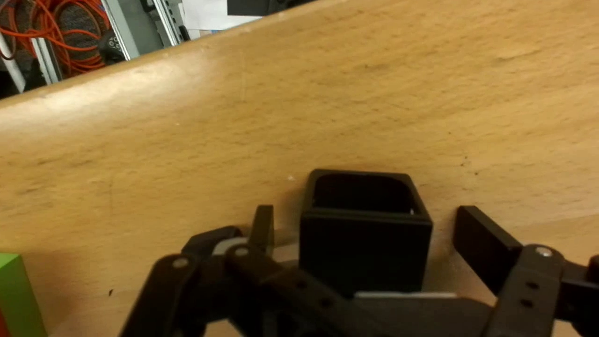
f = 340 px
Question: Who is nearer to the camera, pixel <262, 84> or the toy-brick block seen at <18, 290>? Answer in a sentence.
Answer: Of the toy-brick block seen at <18, 290> and pixel <262, 84>, the one nearer the lens is pixel <262, 84>.

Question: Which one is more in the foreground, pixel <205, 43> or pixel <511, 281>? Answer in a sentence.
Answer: Of pixel <511, 281> and pixel <205, 43>, the one nearer the lens is pixel <511, 281>.

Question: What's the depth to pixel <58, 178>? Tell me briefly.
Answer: The range from the camera to pixel <58, 178> is 17.5 centimeters.

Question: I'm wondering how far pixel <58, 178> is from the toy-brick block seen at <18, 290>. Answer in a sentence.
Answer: Taking depth into account, the toy-brick block seen at <18, 290> and pixel <58, 178> are 7.7 centimeters apart.

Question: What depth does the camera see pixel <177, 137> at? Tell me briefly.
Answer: The camera sees pixel <177, 137> at a depth of 16.0 centimeters.

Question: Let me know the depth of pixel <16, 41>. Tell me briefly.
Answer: Looking through the camera, pixel <16, 41> is about 109.9 centimeters away.

